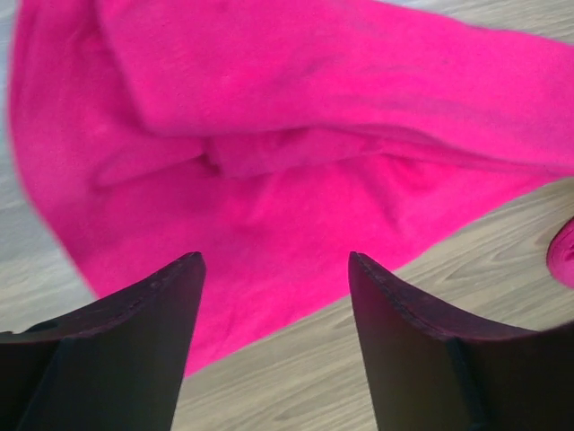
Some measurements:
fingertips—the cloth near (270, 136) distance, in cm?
6.3 cm.
